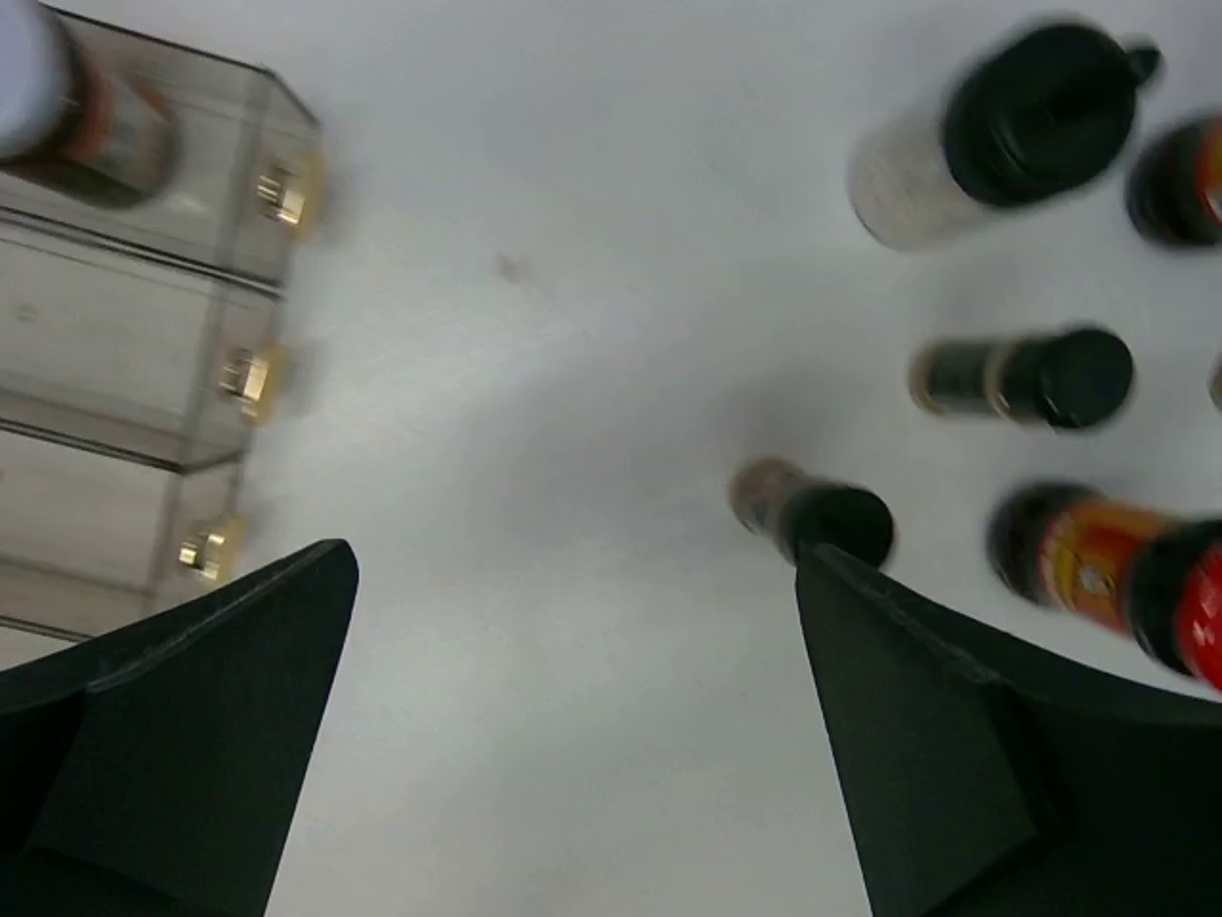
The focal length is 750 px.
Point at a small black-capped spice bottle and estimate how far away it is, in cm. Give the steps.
Position in the image: (1066, 381)
Opposite edges: (1022, 337), (1022, 423)
Size in the image = 423 - 337 = 86 px
Real size ≈ 3.4 cm
Distance = focal length × real size / size in the image = 750 × 3.4 / 86 = 29.7 cm
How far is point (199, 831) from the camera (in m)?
0.094
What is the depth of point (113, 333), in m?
0.342
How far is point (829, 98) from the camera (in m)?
0.354
